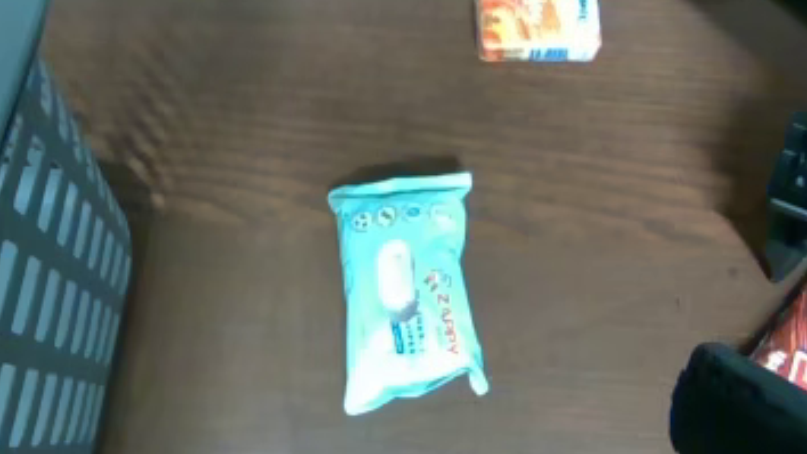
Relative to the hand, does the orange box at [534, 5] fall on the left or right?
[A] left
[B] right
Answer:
B
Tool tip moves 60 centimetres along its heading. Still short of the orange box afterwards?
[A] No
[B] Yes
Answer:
A
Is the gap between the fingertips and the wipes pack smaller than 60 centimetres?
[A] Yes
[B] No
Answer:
A
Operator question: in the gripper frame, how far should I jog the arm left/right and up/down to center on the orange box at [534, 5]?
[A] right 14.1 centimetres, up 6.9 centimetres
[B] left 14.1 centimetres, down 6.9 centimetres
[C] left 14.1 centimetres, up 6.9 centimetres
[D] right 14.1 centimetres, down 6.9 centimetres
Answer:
D
